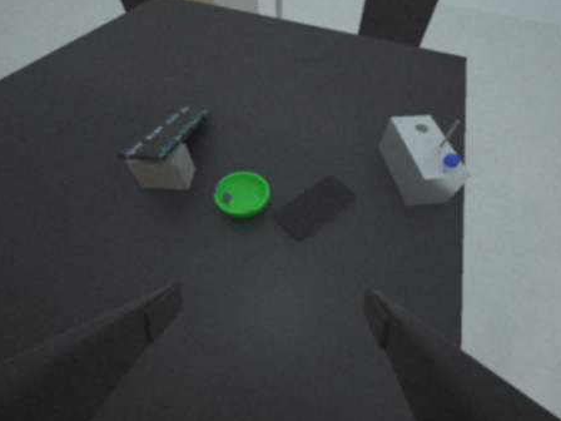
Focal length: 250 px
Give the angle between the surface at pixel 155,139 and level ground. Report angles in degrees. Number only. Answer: 18
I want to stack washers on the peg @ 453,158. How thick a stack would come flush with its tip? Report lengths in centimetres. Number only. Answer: 0.8
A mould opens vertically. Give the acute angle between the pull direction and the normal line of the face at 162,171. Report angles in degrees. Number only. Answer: 89
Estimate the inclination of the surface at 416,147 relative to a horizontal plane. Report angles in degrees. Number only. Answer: 1
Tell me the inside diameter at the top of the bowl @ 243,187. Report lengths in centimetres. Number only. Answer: 8.1
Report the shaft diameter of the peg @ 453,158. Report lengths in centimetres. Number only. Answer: 2.4
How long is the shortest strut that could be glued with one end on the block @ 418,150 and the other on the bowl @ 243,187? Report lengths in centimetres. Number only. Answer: 23.9
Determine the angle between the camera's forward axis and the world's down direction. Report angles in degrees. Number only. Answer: 37
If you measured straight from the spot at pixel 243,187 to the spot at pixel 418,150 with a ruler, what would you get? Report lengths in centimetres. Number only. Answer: 30.5
